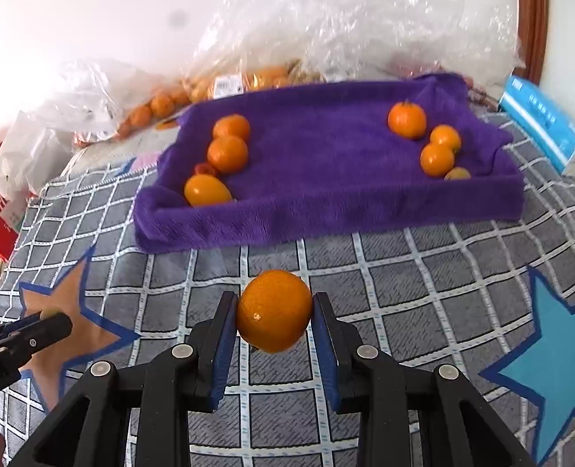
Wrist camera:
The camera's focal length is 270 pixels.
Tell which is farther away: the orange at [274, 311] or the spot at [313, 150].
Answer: the spot at [313, 150]
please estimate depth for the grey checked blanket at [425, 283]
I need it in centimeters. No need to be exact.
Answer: approximately 17 centimeters
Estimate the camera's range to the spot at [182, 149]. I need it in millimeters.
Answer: approximately 255 millimeters
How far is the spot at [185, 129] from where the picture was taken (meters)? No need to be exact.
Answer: approximately 0.28 meters
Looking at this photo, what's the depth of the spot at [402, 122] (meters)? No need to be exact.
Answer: approximately 0.25 meters
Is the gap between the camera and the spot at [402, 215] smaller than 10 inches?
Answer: yes
